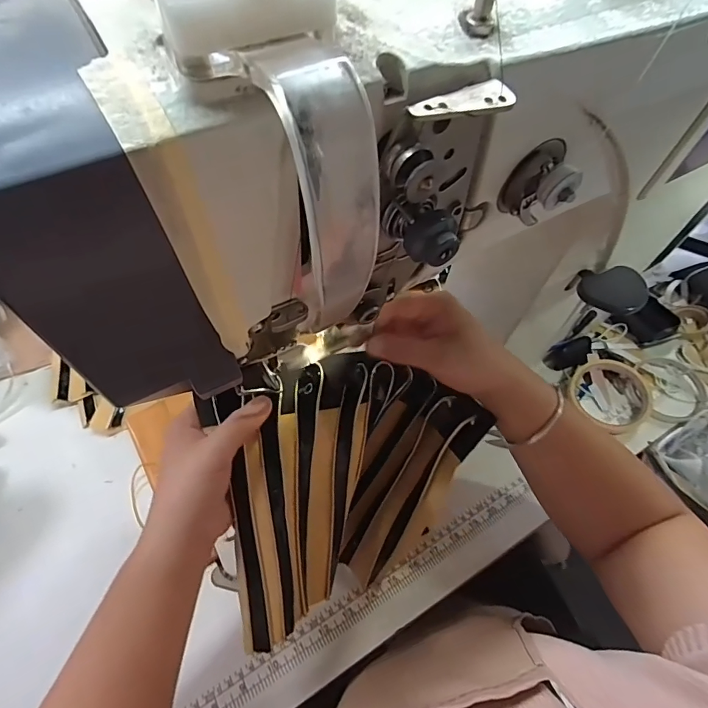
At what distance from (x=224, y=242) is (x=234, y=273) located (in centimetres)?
1.8

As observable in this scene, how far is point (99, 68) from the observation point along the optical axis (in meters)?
0.124

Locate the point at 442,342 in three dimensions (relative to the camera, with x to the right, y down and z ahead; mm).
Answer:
(65, -8, 324)

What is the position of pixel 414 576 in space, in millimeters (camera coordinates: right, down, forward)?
(58, 216, 430)

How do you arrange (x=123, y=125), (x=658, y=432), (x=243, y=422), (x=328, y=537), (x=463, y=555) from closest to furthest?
1. (x=123, y=125)
2. (x=243, y=422)
3. (x=328, y=537)
4. (x=463, y=555)
5. (x=658, y=432)

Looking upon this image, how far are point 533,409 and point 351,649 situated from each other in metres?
0.271

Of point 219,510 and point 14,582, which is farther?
point 14,582

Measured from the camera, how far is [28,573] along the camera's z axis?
44.9 cm

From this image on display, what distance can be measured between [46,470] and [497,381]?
50.0 cm

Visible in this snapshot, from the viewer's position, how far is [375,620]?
0.409 meters

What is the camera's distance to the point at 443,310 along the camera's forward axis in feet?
1.056

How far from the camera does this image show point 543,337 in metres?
0.581

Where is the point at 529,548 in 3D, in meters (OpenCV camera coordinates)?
(0.246, 0.274, 0.621)

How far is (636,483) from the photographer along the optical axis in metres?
0.342

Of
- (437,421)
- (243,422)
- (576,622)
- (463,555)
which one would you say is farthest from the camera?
(576,622)

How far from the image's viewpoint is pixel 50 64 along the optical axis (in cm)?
12.3

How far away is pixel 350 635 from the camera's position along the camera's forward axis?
40.3cm

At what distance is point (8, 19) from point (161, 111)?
5.6cm

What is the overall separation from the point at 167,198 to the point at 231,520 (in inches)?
9.97

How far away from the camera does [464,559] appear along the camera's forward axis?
439mm

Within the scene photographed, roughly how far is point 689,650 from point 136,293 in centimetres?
34.8

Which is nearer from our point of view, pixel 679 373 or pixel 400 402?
pixel 400 402

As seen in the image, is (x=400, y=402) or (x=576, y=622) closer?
(x=400, y=402)
